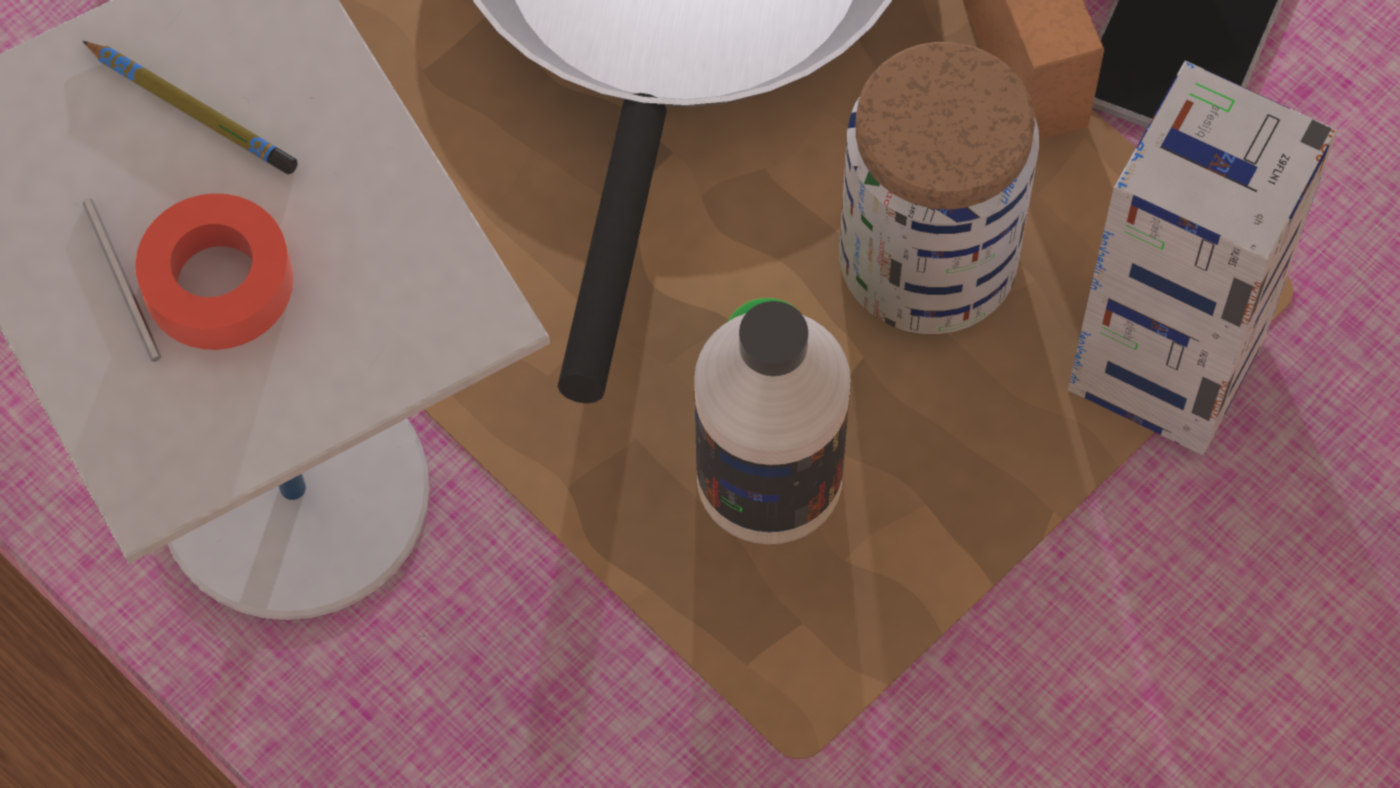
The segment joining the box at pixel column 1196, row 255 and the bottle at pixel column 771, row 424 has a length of twenty centimetres.
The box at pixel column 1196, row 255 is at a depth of one hundred thirty-eight centimetres.
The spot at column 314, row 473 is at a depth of one hundred fifty-three centimetres.
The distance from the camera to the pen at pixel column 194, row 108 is one hundred thirty centimetres.
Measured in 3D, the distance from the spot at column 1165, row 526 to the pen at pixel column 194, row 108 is fifty-one centimetres.
